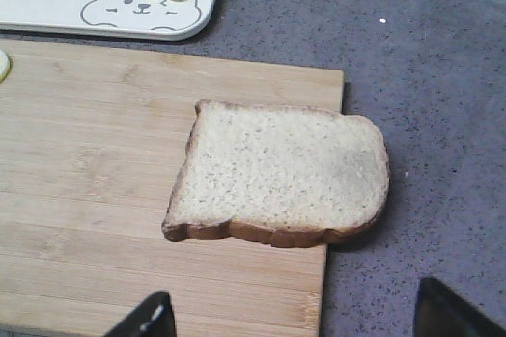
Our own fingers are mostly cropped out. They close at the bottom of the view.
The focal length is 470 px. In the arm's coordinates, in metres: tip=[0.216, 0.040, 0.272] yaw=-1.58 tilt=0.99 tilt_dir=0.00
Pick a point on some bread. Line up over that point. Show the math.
Bread: pixel (281, 173)
Where the gripper would land: below the image
Gap right in the image ≈ -0.012 m
Gap up in the image ≈ 0.151 m
Image right, in the arm's axes = (cos(yaw), sin(yaw)) = (cos(-1.58), sin(-1.58)) = (-0.009, -1.000)
Image up, in the arm's axes = (-sin(yaw), cos(yaw)) = (1.000, -0.009)
Move = gap right × image right + gap up × image up = -0.012 × (-0.009, -1.000) + 0.151 × (1.000, -0.009) = (0.151, 0.011) m
Goal = tip + move = (0.216, 0.040) + (0.151, 0.011) = (0.367, 0.051) m
Length of the move = √(0.151² + 0.011²) = 0.151 m
Lined up before moving (within 0.02 m)? 0.151 ≥ 0.02, so no
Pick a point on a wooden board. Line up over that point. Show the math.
Wooden board: pixel (100, 192)
Where the gripper would land: below the image
Gap right in the image ≈ -0.136 m
Gap up in the image ≈ 0.149 m
Image right, in the arm's axes = (cos(yaw), sin(yaw)) = (cos(-1.58), sin(-1.58)) = (-0.009, -1.000)
Image up, in the arm's axes = (-sin(yaw), cos(yaw)) = (1.000, -0.009)
Move = gap right × image right + gap up × image up = -0.136 × (-0.009, -1.000) + 0.149 × (1.000, -0.009) = (0.150, 0.135) m
Goal = tip + move = (0.216, 0.040) + (0.150, 0.135) = (0.366, 0.175) m
Length of the move = √(0.150² + 0.135²) = 0.202 m
Lined up before moving (within 0.02 m)? 0.202 ≥ 0.02, so no
